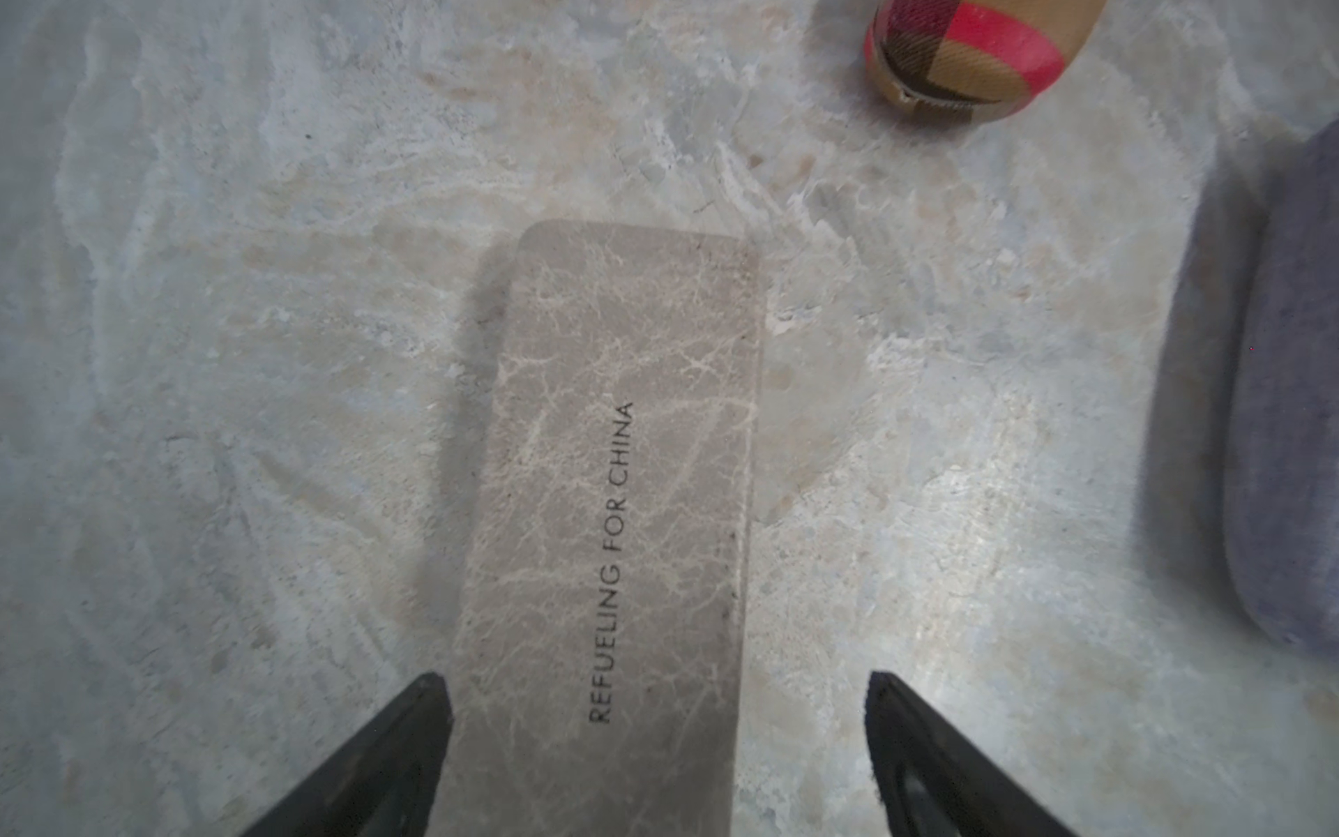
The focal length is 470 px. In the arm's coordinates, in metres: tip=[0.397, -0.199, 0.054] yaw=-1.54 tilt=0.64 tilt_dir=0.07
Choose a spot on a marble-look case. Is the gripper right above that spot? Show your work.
Marble-look case: pixel (623, 434)
Where the gripper would land: (662, 672)
Gap right in the picture ≈ -0.009 m
Gap up in the picture ≈ 0.051 m
Picture right, in the arm's axes = (cos(yaw), sin(yaw)) = (cos(-1.54), sin(-1.54)) = (0.031, -1.000)
Picture up, in the arm's axes = (-sin(yaw), cos(yaw)) = (1.000, 0.031)
Move = gap right × picture right + gap up × picture up = -0.009 × (0.031, -1.000) + 0.051 × (1.000, 0.031) = (0.051, 0.011) m
Target = tip + move = (0.397, -0.199) + (0.051, 0.011) = (0.448, -0.188) m
Distance to move = √(0.051² + 0.011²) = 0.052 m
Lined up (within 0.02 m)? 0.052 ≥ 0.02, so no
